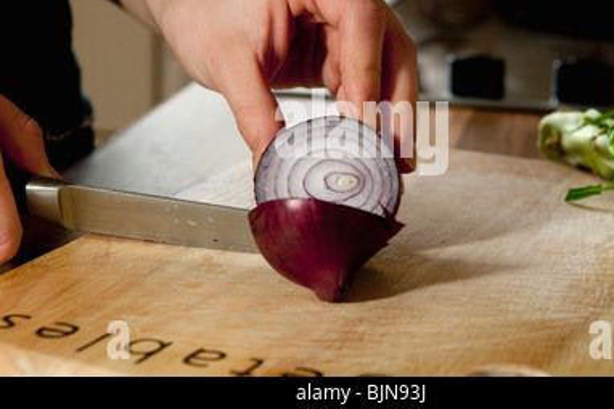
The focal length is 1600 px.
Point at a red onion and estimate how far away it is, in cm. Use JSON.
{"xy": [325, 202], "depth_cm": 79.0}
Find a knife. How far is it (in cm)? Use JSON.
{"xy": [132, 213], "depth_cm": 84.6}
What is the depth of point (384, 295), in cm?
79.9
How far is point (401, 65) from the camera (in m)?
0.863
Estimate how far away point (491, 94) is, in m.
1.127
